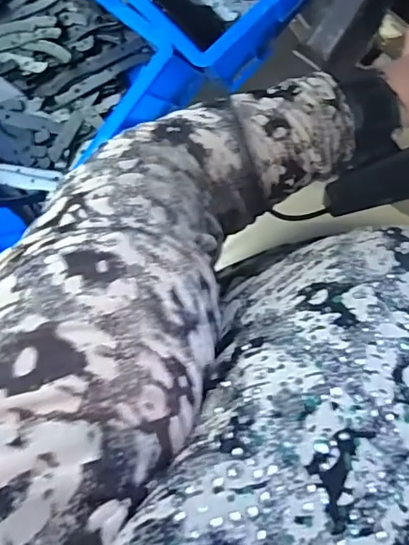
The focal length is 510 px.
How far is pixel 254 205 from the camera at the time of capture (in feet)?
0.98

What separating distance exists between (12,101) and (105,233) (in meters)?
0.49

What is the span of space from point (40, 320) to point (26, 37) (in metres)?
0.56

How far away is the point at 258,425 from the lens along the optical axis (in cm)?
15.9

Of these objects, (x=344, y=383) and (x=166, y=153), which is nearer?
(x=344, y=383)

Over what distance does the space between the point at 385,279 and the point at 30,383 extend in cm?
12.9

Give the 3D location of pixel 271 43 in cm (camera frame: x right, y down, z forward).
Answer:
(7.7, -27.2, 56.2)

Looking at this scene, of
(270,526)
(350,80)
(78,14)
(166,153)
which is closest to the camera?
(270,526)

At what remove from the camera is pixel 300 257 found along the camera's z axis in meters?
0.24

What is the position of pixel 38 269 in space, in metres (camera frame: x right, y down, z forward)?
(-0.060, -0.004, 0.206)

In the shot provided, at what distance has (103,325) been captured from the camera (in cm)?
18.2

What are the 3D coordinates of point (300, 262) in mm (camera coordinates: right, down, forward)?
(45, -6, 237)

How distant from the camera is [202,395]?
0.633 ft

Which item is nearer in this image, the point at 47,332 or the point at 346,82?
the point at 47,332

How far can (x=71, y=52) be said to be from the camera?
621mm

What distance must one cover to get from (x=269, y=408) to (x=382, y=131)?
0.727 ft

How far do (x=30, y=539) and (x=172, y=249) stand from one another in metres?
0.11

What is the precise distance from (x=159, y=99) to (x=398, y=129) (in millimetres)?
290

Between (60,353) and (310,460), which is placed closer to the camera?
(310,460)

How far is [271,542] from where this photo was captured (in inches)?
5.47

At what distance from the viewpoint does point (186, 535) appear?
13.5 centimetres

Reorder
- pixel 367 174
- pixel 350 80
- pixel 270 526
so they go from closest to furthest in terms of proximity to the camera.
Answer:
pixel 270 526 → pixel 350 80 → pixel 367 174

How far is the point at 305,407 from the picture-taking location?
0.535 ft
